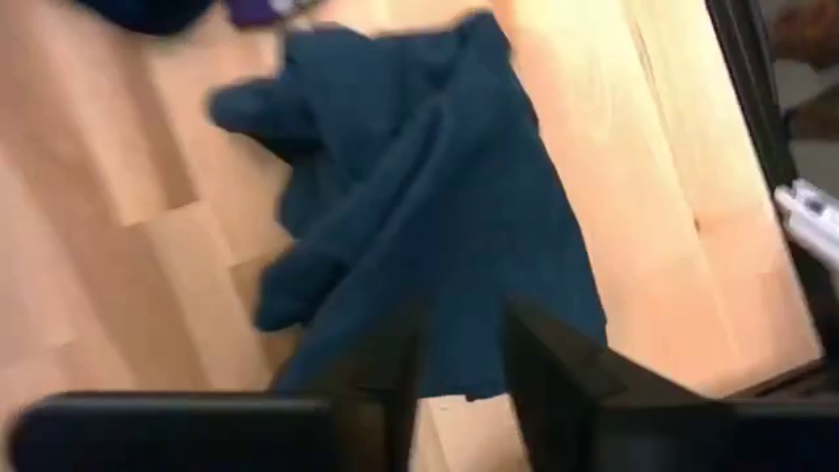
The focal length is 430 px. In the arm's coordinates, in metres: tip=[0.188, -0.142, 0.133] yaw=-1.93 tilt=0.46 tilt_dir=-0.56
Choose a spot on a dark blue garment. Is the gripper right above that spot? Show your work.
Dark blue garment: pixel (426, 214)
Where the gripper would land: (414, 295)
Offset right in the image ≈ 0.002 m
Offset up in the image ≈ 0.045 m
Image right, in the arm's axes = (cos(yaw), sin(yaw)) = (cos(-1.93), sin(-1.93)) = (-0.352, -0.936)
Image up, in the arm's axes = (-sin(yaw), cos(yaw)) = (0.936, -0.352)
Move = offset right × image right + offset up × image up = 0.002 × (-0.352, -0.936) + 0.045 × (0.936, -0.352) = (0.041, -0.018) m
Goal = tip + move = (0.188, -0.142) + (0.041, -0.018) = (0.229, -0.160) m
Distance to move = √(0.041² + (-0.018)²) = 0.045 m
Lined up (within 0.02 m)? 0.045 ≥ 0.02, so no
